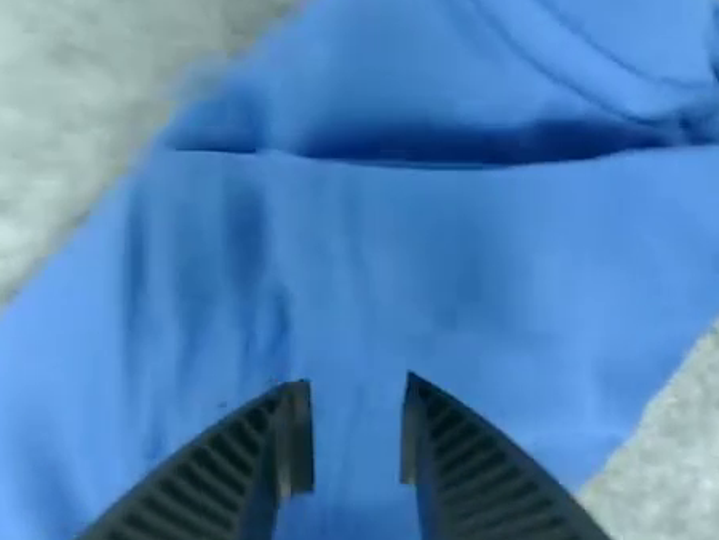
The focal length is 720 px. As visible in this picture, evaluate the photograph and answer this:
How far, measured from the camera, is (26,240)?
0.525 ft

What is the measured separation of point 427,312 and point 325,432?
0.112 feet

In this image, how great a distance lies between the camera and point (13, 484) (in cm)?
16.4

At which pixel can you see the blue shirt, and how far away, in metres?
(483, 250), 0.149 metres

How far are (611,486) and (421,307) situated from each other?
60 millimetres

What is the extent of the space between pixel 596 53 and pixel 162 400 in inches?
4.56

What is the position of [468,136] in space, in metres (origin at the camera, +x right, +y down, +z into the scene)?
(0.023, -0.028, 0.151)

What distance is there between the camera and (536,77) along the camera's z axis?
0.148 m

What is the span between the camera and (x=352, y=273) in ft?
0.495

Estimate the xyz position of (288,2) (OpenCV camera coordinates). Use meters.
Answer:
(-0.015, -0.056, 0.152)

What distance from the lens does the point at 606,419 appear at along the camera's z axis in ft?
0.506

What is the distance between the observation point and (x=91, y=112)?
0.513ft

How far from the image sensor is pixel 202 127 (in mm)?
150

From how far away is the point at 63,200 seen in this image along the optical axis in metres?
0.159

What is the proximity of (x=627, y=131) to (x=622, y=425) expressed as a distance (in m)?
0.062
